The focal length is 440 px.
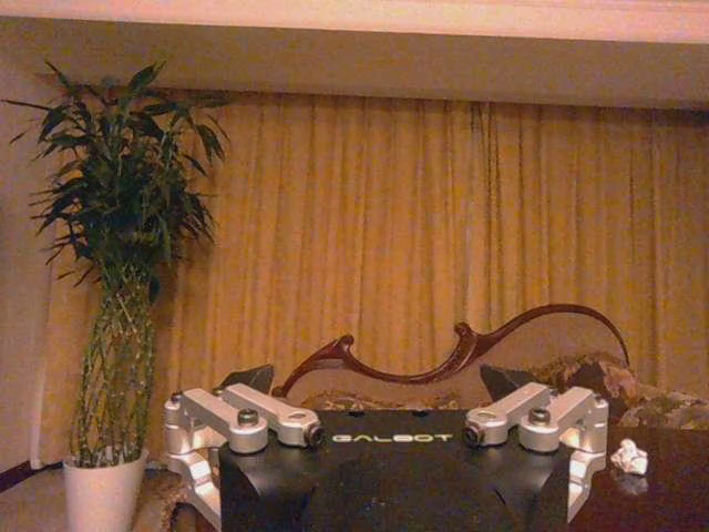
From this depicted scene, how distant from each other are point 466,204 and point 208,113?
5.582ft

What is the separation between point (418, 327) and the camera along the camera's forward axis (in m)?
2.646

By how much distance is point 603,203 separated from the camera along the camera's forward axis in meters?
2.714

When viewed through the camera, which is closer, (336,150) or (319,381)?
(319,381)

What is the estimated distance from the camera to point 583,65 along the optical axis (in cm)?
218.0

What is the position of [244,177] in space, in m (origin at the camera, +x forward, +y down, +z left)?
(2.681, -0.576, 0.689)

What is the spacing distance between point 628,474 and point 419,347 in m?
1.994

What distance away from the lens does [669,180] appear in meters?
2.731

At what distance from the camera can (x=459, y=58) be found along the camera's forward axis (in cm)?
215.0

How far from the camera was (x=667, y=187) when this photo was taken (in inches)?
107.31

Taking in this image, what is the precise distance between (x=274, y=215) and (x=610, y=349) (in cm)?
195.4

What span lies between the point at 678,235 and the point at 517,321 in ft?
4.732

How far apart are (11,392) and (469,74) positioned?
301.5 centimetres

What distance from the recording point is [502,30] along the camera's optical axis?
75.88 inches

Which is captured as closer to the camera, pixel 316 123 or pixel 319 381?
pixel 319 381

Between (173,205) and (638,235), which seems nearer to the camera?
(173,205)

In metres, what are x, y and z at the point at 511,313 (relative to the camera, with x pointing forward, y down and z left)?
(2.609, 0.250, -0.930)

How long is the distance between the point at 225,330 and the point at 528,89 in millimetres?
2264

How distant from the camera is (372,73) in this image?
237.1 centimetres

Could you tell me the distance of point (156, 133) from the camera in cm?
208.7

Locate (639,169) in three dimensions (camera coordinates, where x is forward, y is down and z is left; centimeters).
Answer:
(274.0, -64.9, -179.9)
